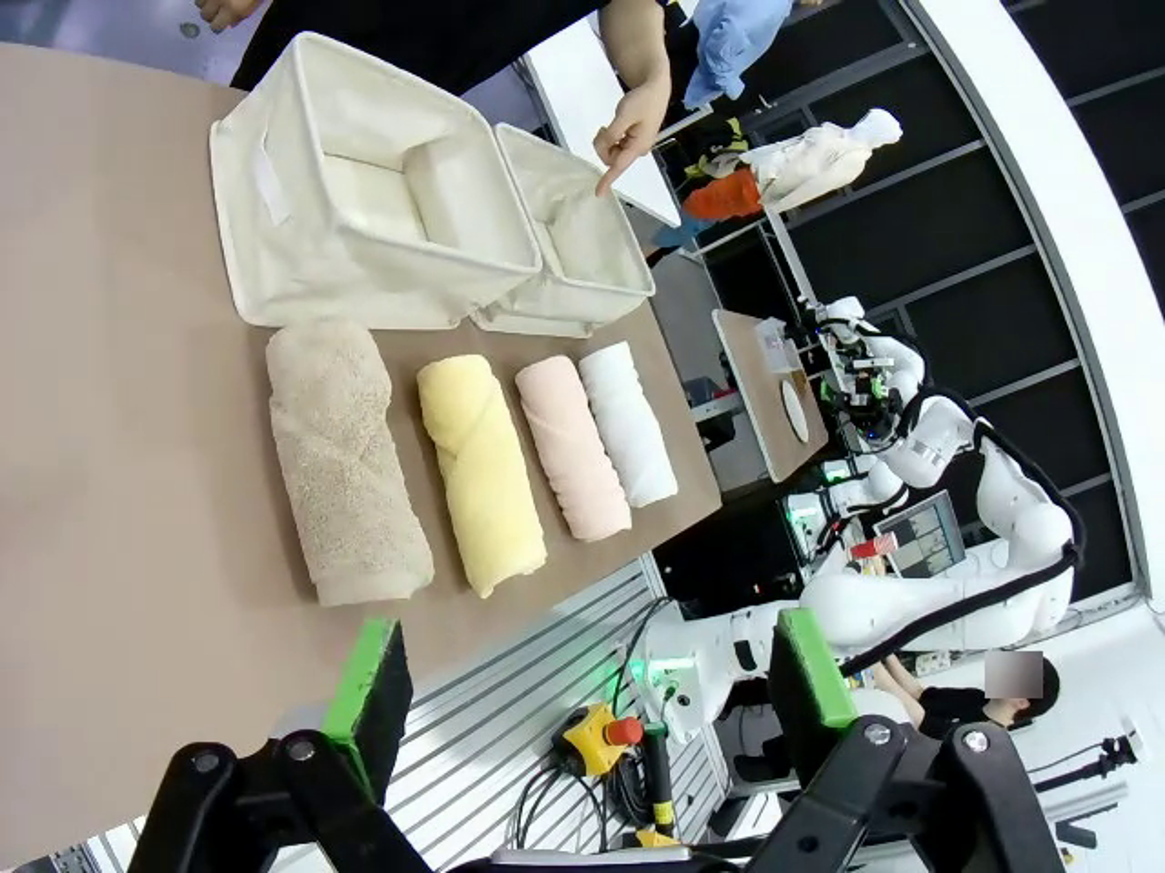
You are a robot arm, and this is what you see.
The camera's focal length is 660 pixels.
Operator: Suppose I mirror this picture across its vertical axis. Would the tan towel at (x=361, y=537) then appear on the right or left?
Robot: right
Operator: If you faced the camera, which of your ears, left or right, would be nearer to the tan towel at (x=361, y=537)?
Robot: right
